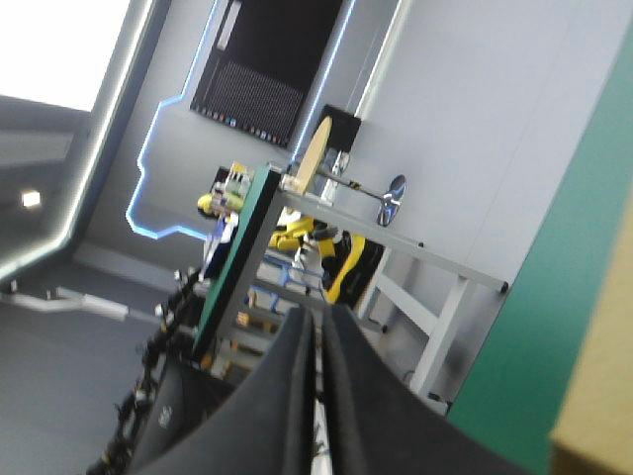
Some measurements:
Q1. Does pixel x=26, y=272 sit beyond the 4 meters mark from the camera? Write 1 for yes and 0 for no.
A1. 1

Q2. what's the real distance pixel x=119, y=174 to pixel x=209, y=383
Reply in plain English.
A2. About 5.62 meters, straight-line.

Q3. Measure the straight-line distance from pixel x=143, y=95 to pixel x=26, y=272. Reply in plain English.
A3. 2.80 meters or so.

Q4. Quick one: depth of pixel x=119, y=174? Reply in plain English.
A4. I'd say 6.85 meters.

